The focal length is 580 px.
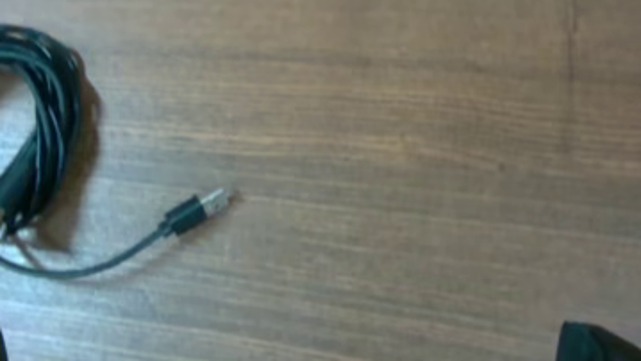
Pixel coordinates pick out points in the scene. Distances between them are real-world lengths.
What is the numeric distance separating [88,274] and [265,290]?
0.281 ft

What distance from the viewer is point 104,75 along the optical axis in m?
0.302

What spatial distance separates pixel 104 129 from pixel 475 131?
186mm

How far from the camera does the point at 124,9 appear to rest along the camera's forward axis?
0.313m

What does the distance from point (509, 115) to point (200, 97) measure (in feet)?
0.499

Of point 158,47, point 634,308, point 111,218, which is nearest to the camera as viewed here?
point 634,308

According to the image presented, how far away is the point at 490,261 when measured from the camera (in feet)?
0.854

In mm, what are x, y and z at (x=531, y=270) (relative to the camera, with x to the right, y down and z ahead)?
(90, 38, 258)

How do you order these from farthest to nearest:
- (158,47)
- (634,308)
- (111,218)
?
(158,47), (111,218), (634,308)

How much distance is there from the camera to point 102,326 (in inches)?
10.52

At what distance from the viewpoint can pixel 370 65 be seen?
0.951ft

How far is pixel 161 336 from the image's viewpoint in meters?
0.264

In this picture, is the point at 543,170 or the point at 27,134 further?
the point at 27,134

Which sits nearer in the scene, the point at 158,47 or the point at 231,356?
the point at 231,356

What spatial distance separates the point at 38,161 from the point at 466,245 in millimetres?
204

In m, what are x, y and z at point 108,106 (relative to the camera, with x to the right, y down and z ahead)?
(-0.112, -0.039, 0.297)

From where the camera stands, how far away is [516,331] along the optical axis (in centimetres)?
25.2

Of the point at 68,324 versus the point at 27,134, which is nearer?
the point at 68,324

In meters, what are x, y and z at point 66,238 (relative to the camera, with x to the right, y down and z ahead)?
(-0.125, 0.028, 0.280)

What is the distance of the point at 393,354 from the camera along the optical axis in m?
0.254

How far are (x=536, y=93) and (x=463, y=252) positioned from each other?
0.085 meters

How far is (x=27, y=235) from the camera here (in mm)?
282

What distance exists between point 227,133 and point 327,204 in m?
0.062
